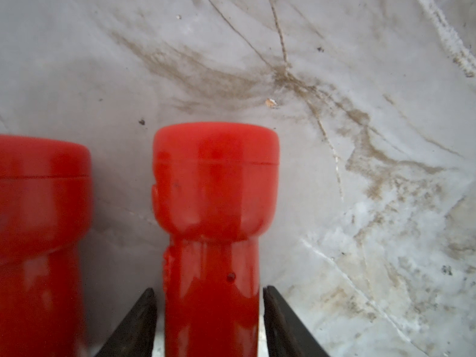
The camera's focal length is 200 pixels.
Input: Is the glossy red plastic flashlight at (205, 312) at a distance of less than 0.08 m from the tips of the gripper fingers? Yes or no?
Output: yes
